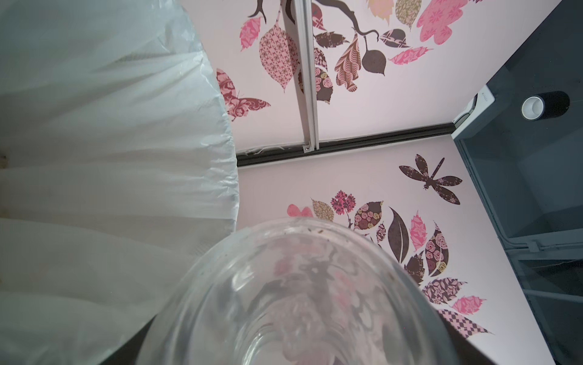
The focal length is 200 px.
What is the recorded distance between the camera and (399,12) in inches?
16.11

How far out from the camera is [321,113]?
66.6cm

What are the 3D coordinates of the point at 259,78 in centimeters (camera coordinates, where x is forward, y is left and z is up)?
(53.6, 9.0, 23.9)

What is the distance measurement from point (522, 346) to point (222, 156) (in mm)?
878

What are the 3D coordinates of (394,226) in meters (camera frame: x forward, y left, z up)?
(0.691, -0.345, -0.162)

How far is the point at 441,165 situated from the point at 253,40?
745 mm

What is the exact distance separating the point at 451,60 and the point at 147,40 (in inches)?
25.92

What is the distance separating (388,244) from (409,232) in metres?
0.082

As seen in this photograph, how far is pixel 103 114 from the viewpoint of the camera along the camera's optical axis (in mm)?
232

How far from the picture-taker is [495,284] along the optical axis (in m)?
0.594

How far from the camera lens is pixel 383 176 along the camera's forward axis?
76.1 cm

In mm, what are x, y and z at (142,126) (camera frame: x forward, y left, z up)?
(248, 186, 56)

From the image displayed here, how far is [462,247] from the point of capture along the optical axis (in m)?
0.640

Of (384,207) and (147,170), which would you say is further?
(384,207)

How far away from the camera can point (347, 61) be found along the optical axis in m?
0.502

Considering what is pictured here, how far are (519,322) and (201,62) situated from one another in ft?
3.094

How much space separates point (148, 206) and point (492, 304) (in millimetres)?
872

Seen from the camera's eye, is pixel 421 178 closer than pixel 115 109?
No

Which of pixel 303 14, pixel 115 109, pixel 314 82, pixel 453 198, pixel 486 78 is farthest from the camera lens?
pixel 453 198

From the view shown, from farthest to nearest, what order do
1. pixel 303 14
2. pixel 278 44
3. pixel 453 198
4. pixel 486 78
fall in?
1. pixel 453 198
2. pixel 486 78
3. pixel 278 44
4. pixel 303 14

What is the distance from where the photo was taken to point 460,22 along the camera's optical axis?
1.434ft

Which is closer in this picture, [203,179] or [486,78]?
[203,179]

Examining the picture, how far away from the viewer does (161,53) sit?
21.7cm
